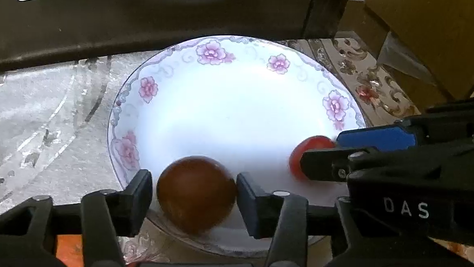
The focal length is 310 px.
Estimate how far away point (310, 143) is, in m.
0.193
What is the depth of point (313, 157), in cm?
16.4
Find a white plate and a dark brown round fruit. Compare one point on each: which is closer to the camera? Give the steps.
White plate: pixel (232, 85), depth ≈ 25.4 cm
Dark brown round fruit: pixel (196, 193), depth ≈ 13.8 cm
Comparison: 13.8 < 25.4
Closer: dark brown round fruit
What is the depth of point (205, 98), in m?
0.245
